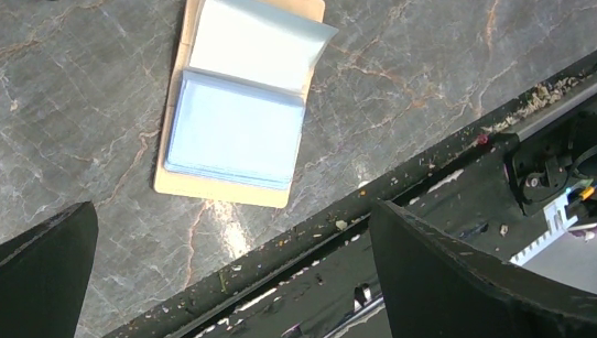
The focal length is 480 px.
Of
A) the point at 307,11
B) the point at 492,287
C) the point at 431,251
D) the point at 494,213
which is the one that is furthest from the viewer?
the point at 494,213

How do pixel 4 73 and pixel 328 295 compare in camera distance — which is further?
pixel 328 295

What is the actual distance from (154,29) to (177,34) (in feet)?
0.053

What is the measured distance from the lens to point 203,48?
0.309 metres

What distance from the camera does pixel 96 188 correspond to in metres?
0.295

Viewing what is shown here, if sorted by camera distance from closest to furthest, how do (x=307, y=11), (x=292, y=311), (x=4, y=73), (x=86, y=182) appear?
(x=4, y=73) < (x=86, y=182) < (x=307, y=11) < (x=292, y=311)

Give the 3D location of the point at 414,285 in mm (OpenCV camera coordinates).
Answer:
(27, 27, 117)

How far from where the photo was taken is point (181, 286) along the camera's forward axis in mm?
331

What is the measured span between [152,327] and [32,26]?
213 millimetres

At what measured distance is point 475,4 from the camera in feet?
1.456

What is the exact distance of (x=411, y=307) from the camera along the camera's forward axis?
0.120 m

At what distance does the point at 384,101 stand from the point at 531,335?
13.45 inches

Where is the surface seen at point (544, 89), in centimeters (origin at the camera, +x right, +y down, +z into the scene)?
(24.4, -8.0, 50.7)

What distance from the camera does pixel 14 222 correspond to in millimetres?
272

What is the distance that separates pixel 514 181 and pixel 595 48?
0.182 m

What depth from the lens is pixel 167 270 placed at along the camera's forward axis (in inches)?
12.80

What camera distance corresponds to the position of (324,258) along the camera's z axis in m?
0.390

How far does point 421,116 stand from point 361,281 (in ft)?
0.491

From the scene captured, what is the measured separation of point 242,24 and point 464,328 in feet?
0.854

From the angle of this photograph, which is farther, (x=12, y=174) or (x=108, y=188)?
(x=108, y=188)

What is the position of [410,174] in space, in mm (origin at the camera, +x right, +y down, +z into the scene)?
(96, 4, 433)

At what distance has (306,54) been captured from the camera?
0.339m

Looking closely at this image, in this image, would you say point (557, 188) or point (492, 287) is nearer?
point (492, 287)
